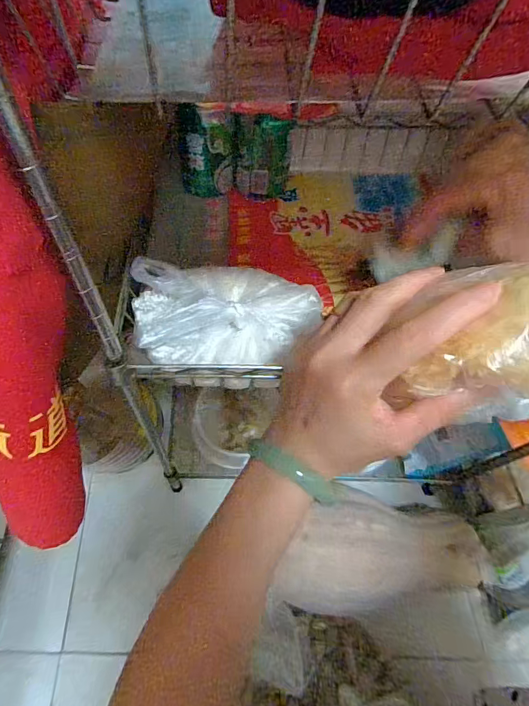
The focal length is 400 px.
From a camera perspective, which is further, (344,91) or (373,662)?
(373,662)

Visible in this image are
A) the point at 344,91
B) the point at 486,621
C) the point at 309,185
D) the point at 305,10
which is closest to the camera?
the point at 305,10

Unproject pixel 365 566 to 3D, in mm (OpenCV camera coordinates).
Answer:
(117, 253, 539)

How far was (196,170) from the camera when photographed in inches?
15.98

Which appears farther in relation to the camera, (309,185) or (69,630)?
(69,630)

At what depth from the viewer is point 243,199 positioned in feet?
1.506

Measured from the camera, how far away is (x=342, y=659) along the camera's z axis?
1.868 feet

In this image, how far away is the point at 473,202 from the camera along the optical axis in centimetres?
30.6

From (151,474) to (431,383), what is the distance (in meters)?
0.570

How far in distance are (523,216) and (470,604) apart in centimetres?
61.6

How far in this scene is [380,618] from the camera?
2.034ft

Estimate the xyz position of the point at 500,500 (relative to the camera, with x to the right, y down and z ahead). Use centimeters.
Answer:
(32.1, 19.6, 62.8)

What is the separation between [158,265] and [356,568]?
1.437 ft

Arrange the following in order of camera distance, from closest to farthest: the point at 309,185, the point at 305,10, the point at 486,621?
1. the point at 305,10
2. the point at 309,185
3. the point at 486,621

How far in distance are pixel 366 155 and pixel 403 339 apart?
370 mm

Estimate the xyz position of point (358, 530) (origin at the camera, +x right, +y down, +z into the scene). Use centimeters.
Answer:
(11.0, 21.3, 54.1)

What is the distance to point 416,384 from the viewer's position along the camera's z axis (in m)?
0.227

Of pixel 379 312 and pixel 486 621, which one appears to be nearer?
pixel 379 312

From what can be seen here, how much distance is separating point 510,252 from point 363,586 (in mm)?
432

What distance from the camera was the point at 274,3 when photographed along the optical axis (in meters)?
0.174

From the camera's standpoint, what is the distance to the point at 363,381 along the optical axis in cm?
22.1

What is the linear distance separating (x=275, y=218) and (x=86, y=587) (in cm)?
60.6

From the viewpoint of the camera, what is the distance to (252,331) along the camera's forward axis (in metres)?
0.326
